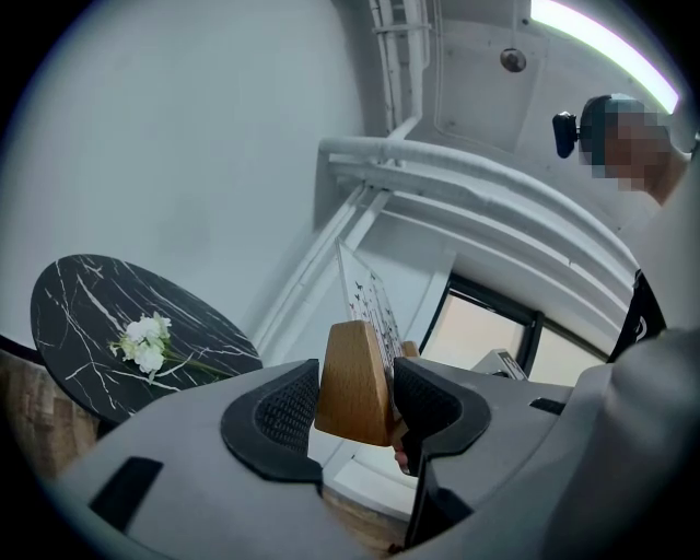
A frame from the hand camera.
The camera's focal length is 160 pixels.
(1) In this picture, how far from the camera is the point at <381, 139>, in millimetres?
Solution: About 819 millimetres
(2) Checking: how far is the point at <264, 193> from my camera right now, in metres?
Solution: About 0.859 metres
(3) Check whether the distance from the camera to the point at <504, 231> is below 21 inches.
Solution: No
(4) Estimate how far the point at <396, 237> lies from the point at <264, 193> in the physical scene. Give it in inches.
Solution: About 36.8 inches
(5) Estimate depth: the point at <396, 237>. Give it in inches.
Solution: About 46.4 inches
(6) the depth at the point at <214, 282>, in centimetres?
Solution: About 80.9 centimetres
